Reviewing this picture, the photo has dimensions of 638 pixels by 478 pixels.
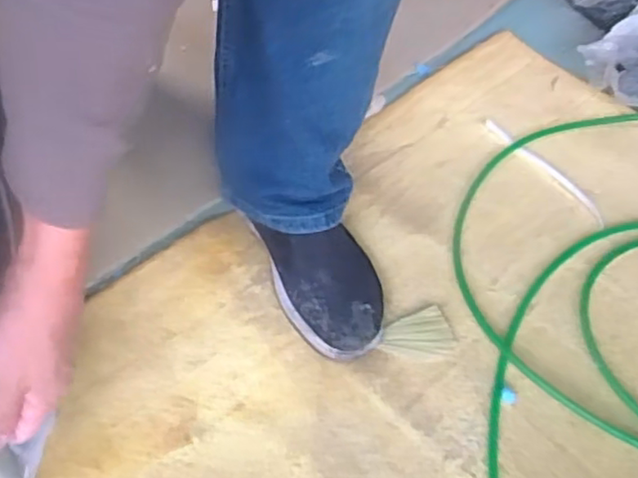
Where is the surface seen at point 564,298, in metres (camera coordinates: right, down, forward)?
(0.274, 0.066, 0.738)

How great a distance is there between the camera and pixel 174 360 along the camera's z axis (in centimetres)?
64.3

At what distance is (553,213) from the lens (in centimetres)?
82.9

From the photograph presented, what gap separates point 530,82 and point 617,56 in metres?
0.135

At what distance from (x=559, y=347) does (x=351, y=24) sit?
0.412 m

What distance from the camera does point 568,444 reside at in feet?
2.010

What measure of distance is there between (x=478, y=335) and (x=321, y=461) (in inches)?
8.46

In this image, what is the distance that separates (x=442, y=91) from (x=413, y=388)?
0.498 m

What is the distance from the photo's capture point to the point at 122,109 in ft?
1.128

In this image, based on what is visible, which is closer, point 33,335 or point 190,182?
point 33,335

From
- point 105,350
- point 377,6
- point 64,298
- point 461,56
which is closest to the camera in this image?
point 64,298

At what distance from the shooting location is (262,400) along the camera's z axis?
0.629 meters

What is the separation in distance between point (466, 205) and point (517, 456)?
0.318 metres

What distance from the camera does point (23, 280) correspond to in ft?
1.346

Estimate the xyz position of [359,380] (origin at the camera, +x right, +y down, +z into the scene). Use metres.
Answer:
(0.040, 0.142, 0.652)

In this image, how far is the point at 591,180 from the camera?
910mm

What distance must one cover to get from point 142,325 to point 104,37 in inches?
15.71

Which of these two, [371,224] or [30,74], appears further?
[371,224]

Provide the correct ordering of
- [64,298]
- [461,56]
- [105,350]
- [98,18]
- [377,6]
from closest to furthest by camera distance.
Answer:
[98,18]
[64,298]
[377,6]
[105,350]
[461,56]

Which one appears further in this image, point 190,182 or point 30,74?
point 190,182

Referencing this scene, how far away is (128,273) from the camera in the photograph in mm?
714

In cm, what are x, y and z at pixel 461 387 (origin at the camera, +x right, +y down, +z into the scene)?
(14.1, 14.8, 65.2)

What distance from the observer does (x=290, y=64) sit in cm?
53.6
